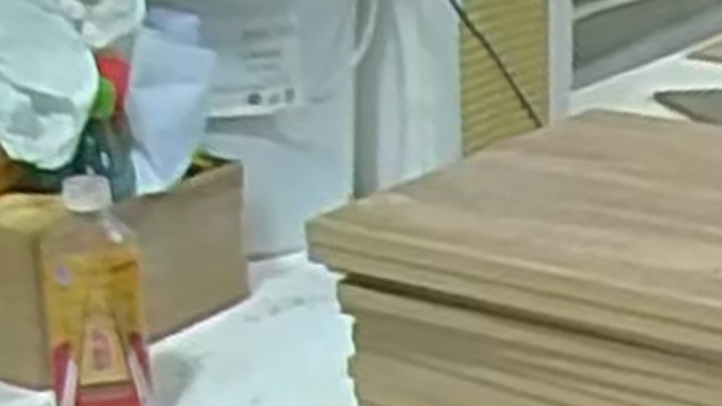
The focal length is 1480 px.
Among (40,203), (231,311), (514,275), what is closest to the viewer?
(514,275)

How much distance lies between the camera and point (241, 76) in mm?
1342

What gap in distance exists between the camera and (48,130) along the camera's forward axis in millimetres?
1123

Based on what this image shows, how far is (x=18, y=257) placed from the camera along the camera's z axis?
1.117 meters

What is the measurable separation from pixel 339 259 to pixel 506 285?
0.114 m

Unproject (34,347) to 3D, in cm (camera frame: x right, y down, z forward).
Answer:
(-24.9, 11.2, 116.4)

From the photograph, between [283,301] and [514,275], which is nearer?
[514,275]

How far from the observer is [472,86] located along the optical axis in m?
1.486

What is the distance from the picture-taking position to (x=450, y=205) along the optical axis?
86.9cm

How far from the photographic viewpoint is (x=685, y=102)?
7.968ft

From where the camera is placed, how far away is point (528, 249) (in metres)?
0.793

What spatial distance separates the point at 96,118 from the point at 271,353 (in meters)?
0.239

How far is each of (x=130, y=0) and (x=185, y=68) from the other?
0.212ft

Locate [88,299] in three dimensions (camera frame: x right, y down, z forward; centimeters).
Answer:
(-18.2, 6.6, 102.1)

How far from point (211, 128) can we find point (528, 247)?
1.971 feet

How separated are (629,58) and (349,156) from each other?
145.9 centimetres

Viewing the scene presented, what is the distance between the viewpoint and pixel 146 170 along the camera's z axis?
118.6 centimetres

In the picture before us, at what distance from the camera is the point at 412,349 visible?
0.851 m

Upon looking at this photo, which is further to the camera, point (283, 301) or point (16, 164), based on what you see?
point (283, 301)

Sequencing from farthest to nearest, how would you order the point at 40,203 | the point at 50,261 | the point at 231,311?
the point at 231,311 → the point at 40,203 → the point at 50,261

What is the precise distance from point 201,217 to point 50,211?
0.577ft

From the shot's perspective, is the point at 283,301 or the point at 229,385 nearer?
the point at 229,385

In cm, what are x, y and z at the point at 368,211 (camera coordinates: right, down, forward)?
(0.5, 0.5, 85.1)
